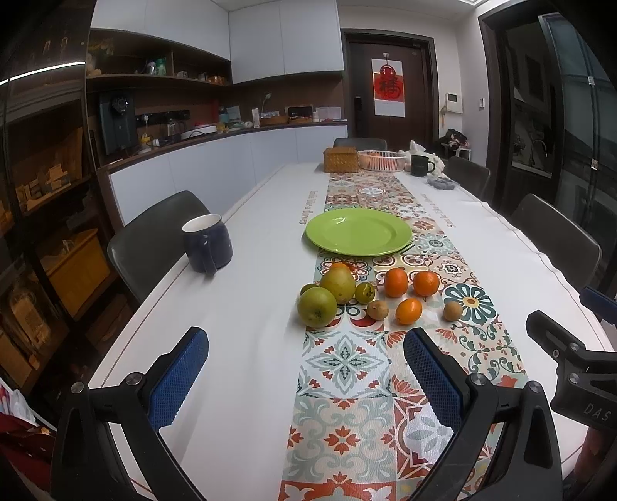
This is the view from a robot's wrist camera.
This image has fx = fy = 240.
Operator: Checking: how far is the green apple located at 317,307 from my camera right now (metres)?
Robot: 0.272 m
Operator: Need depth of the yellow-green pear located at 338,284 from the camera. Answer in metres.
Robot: 0.302 m
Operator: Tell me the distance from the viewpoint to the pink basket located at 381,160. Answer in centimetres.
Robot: 99.9 cm
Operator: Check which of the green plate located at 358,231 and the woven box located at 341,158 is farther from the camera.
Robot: the woven box
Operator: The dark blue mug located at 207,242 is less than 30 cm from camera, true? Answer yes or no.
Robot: no
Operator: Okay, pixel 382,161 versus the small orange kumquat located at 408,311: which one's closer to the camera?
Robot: the small orange kumquat located at 408,311
